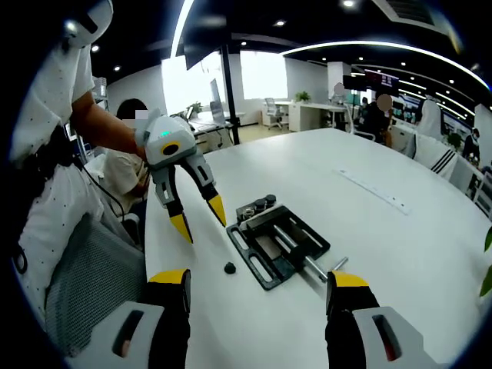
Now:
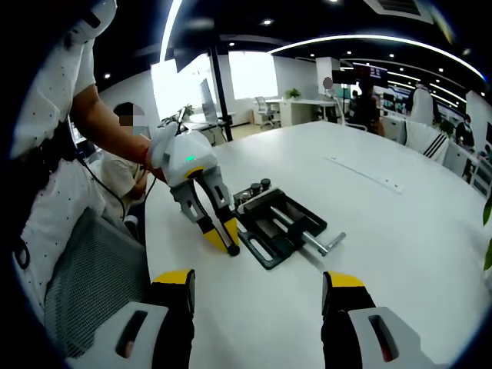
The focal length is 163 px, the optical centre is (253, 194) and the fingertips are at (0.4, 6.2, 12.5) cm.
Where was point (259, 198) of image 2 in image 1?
[263, 216]
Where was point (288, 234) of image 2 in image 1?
[290, 257]
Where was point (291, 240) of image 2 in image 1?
[293, 264]
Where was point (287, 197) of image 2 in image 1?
[292, 213]
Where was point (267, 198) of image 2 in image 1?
[271, 216]
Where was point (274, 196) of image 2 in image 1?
[279, 214]
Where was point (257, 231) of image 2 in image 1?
[258, 249]
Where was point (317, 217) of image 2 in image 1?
[321, 237]
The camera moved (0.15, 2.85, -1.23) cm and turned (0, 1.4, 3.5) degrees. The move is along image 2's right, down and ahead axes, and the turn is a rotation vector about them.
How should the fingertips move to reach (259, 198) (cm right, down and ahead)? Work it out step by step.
In image 1: (263, 216)
Lens distortion: small
Corrected for the turn = (263, 216) rotated by (0, -1.4, -3.5) degrees = (260, 215)
Shift in y = 215 - 198 = 17 px
Pixels from centre = 215 - 194 = 21 px
Depth = (focal length * move down - pixels from centre * move ahead) / shift = (163 * 2.85 - 21 * (-1.23)) / 17 = (464.55 - (-25.83)) / 17 = 490.38 / 17 = 28.8 cm
Right of the camera = (x - centre x) * depth / focal length = (259 - 253) * 28.8 / 163 = 1.1 cm
Down from the camera = (y - centre y) * depth / focal length = (198 - 194) * 28.8 / 163 = 0.7 cm
Offset = (right, down, depth) - fingertips = (1.1, 0.7, 28.8) - (0.4, 6.2, 12.5) = (0.7, -5.5, 16.3) cm
Is that point where the fingertips would close? no
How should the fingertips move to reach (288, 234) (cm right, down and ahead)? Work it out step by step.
In image 1: (290, 257)
Lens distortion: too large to triangulate
Depth by eye ~ 24.1 cm
Right of the camera ~ 5.3 cm
Down from the camera ~ 6.2 cm
Offset = (right, down, depth) - fingertips = (5.3, 6.2, 24.1) - (0.4, 6.2, 12.5) = (4.9, 0.0, 11.6) cm
Is that point where the fingertips would close? no
